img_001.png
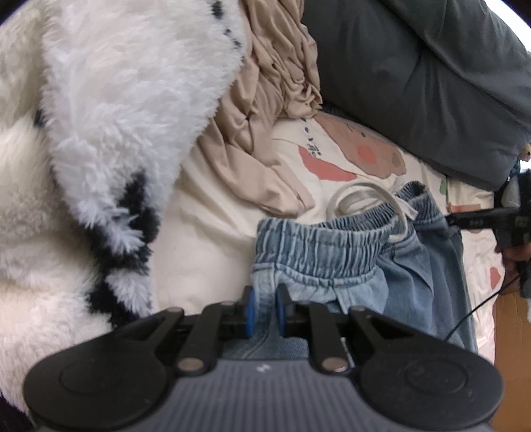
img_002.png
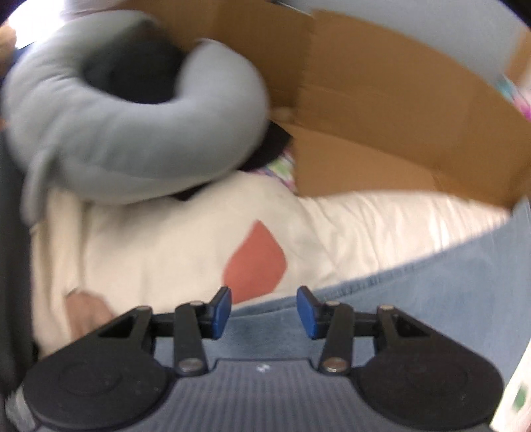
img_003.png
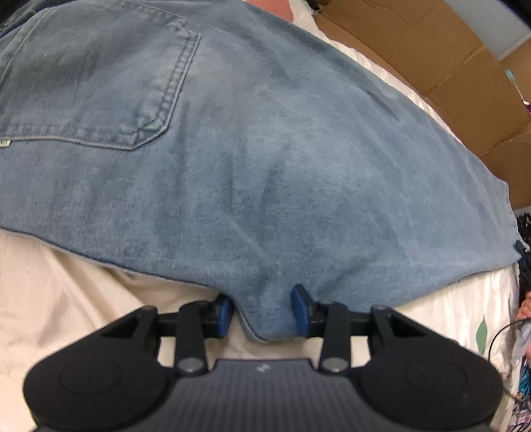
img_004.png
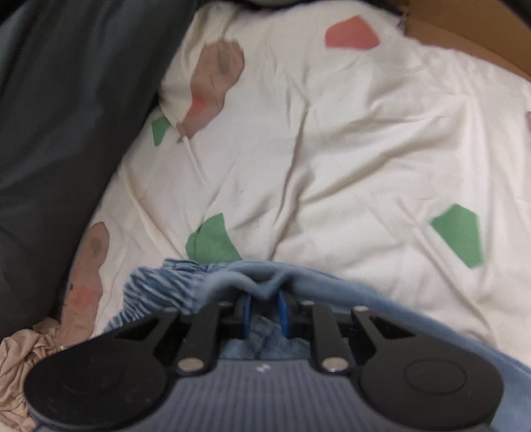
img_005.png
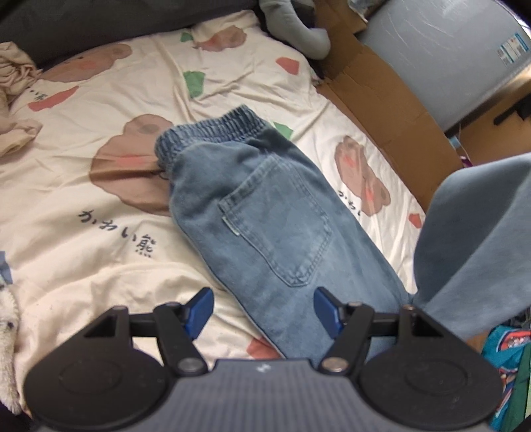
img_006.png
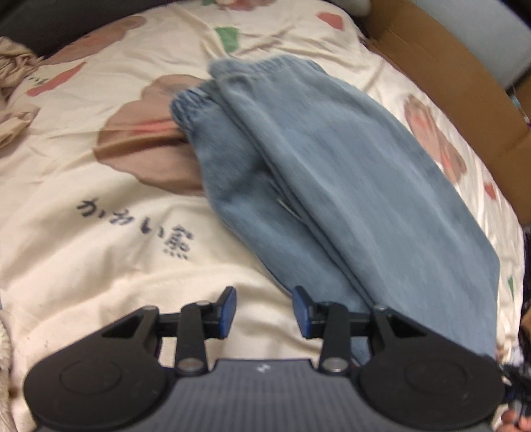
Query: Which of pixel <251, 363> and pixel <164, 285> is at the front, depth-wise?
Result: pixel <251, 363>
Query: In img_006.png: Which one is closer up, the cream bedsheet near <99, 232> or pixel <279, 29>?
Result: cream bedsheet near <99, 232>
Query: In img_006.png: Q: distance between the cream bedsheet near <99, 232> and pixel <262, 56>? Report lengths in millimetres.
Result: 324
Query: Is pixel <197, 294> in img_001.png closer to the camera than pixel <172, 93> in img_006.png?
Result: Yes
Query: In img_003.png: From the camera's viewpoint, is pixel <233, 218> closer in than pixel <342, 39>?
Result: Yes
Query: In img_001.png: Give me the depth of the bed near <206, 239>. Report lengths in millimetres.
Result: 190
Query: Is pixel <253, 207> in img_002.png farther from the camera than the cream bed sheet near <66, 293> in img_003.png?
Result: Yes
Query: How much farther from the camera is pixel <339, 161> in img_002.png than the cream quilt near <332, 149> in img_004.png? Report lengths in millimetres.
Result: 194
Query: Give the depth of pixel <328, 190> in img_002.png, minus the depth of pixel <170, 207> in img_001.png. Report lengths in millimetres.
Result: 159
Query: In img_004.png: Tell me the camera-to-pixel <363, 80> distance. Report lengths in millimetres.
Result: 179
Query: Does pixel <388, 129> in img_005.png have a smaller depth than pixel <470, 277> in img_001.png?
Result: No
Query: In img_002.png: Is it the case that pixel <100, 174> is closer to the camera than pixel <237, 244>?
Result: Yes
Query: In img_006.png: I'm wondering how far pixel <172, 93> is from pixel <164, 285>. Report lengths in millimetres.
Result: 205
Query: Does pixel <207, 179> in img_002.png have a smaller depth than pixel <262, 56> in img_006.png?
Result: Yes
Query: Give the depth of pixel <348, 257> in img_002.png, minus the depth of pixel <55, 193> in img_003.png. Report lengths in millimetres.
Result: 167
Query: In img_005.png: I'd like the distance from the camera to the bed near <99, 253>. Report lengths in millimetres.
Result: 216
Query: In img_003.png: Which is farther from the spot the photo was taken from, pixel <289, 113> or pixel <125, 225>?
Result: pixel <289, 113>
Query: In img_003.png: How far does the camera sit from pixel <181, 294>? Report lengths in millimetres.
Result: 131
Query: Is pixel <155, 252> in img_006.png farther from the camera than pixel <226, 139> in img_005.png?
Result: No
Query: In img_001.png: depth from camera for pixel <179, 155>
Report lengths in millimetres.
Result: 112
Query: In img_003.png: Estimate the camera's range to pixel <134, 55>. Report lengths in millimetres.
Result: 119
